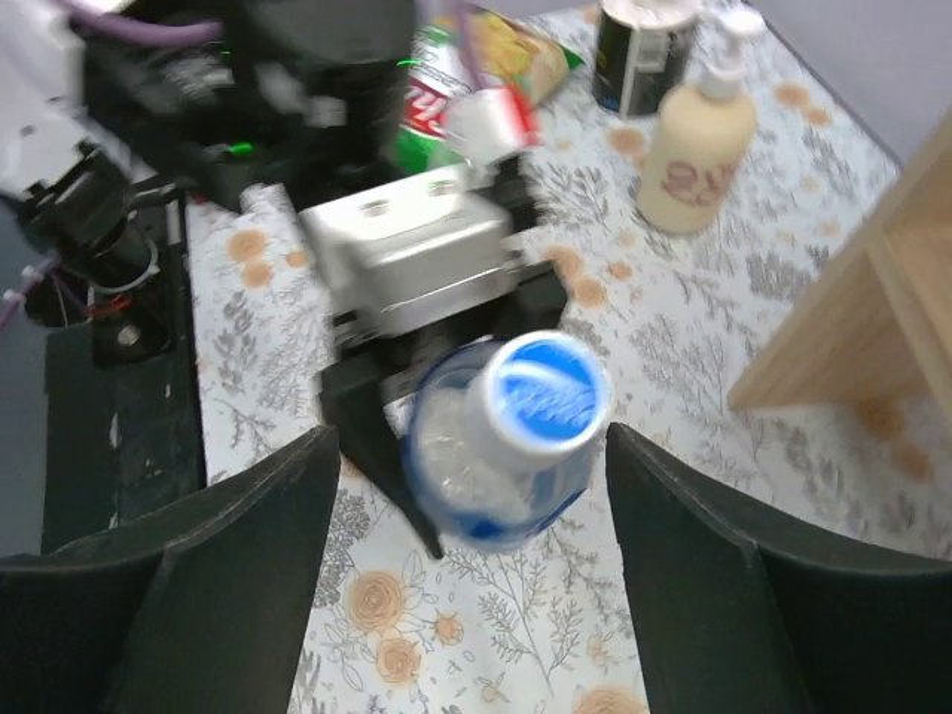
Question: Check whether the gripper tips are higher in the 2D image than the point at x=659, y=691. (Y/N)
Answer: Y.

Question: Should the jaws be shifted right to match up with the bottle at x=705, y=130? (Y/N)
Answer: Y

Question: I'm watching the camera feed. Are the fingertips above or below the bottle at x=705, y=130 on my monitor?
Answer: Below.

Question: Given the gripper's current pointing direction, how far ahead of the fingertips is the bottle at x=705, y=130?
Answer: 351 millimeters.

